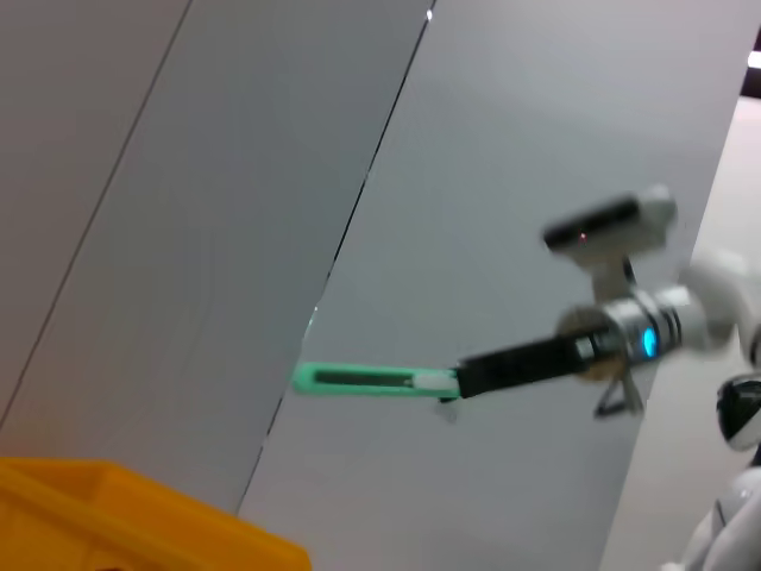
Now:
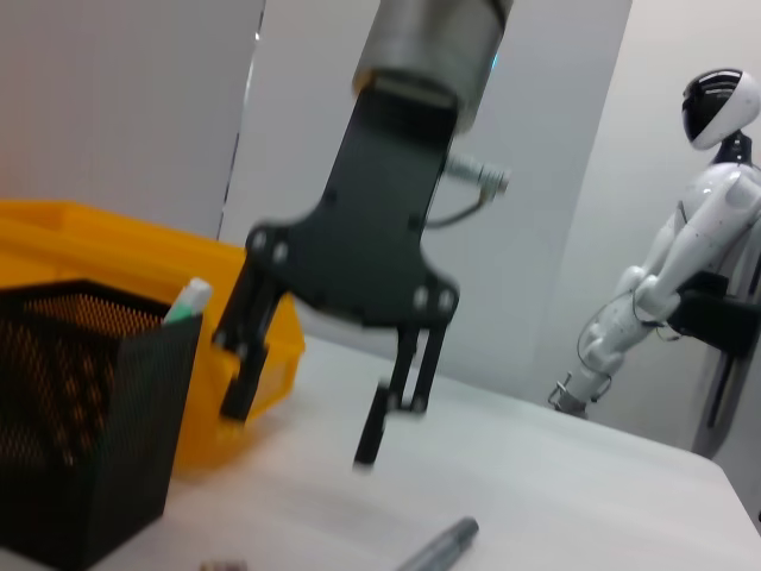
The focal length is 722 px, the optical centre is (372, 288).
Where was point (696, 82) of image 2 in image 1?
[730, 384]
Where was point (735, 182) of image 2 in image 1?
out of view
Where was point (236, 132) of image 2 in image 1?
[279, 395]
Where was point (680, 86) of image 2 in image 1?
[713, 382]
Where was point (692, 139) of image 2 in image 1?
[728, 439]
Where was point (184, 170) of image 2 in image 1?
[225, 430]
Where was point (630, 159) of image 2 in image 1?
[664, 449]
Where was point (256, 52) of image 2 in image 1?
[311, 325]
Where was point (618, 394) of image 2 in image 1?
out of view
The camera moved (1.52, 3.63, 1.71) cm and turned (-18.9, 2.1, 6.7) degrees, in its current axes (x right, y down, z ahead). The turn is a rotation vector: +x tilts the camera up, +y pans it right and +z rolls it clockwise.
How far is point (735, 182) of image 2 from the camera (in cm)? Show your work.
Same point in image 1: out of view, so can't triangulate
Estimated depth ≈ 170.3 cm
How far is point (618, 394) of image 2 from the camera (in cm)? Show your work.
Same point in image 1: out of view, so can't triangulate
Estimated depth ≈ 240.1 cm
